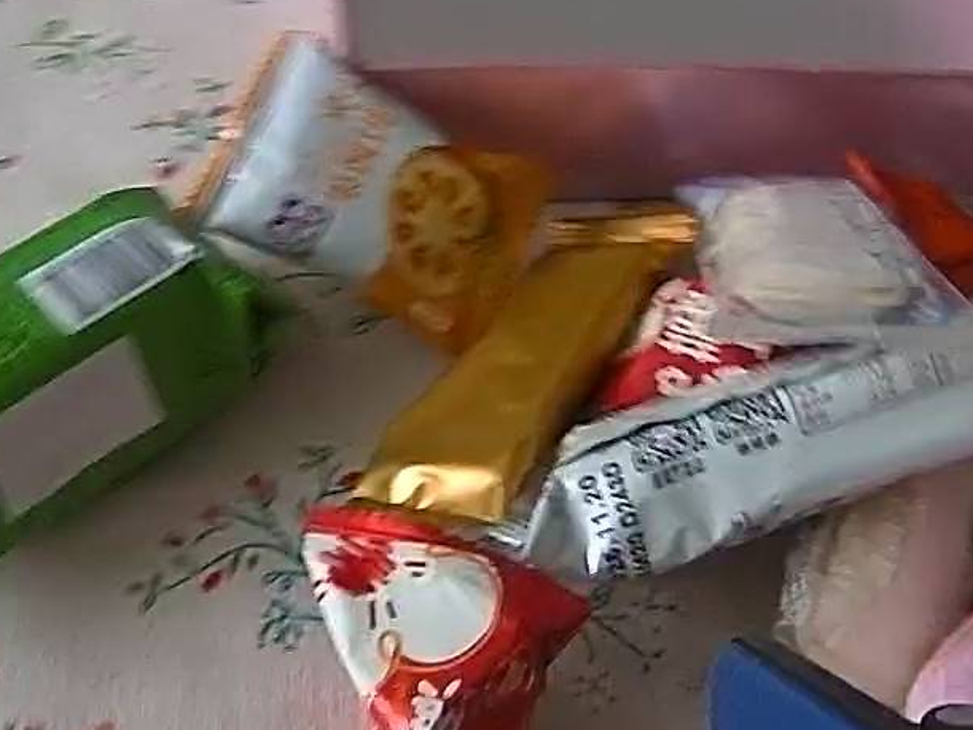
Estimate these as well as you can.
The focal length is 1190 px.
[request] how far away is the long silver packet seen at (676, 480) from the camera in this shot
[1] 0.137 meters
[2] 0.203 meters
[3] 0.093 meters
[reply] 2
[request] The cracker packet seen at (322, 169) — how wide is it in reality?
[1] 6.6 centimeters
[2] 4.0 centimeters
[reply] 2
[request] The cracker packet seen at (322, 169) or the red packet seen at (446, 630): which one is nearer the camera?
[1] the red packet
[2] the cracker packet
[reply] 1
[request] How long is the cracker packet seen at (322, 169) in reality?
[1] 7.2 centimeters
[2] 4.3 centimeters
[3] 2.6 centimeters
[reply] 1
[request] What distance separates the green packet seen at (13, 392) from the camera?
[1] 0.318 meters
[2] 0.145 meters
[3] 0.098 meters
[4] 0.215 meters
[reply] 4
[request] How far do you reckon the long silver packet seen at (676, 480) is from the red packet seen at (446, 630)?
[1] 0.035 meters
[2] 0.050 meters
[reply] 2
